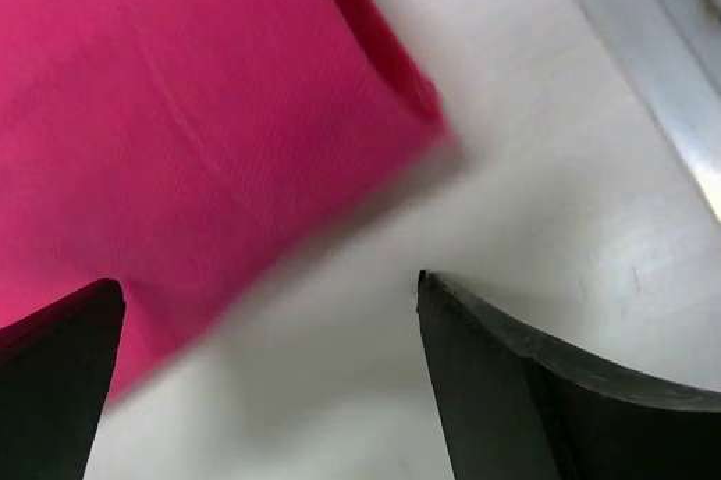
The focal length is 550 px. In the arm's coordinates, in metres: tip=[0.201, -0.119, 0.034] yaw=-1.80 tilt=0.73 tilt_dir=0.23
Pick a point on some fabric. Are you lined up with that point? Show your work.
Fabric: pixel (134, 82)
Spot straight below the gripper: (293, 269)
Offset right in the picture ≈ -0.042 m
Offset up in the picture ≈ 0.055 m
Picture right, in the arm's axes = (cos(yaw), sin(yaw)) = (cos(-1.80), sin(-1.80)) = (-0.227, -0.974)
Picture up, in the arm's axes = (-sin(yaw), cos(yaw)) = (0.974, -0.227)
Move = offset right × picture right + offset up × picture up = -0.042 × (-0.227, -0.974) + 0.055 × (0.974, -0.227) = (0.063, 0.028) m
Goal = tip + move = (0.201, -0.119) + (0.063, 0.028) = (0.264, -0.091) m
Length of the move = √(0.063² + 0.028²) = 0.069 m
Lined up (within 0.02 m)? 0.069 ≥ 0.02, so no
